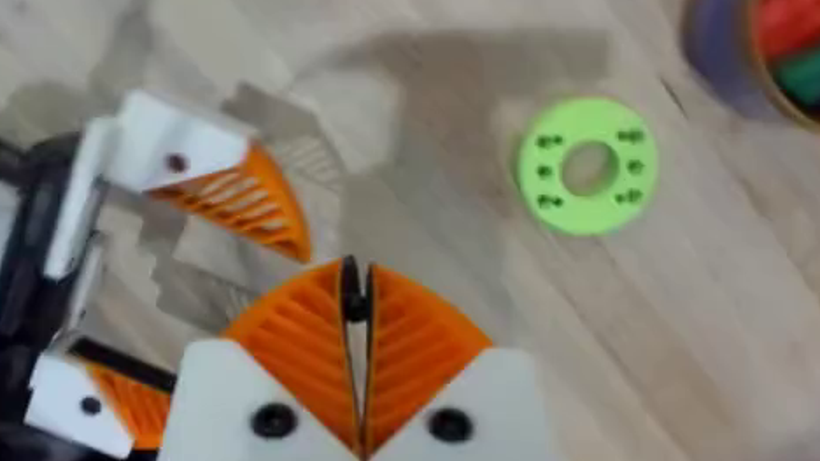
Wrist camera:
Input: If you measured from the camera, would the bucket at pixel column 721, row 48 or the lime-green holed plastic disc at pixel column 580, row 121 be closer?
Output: bucket
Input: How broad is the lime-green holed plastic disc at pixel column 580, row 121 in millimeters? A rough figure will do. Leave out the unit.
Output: 89
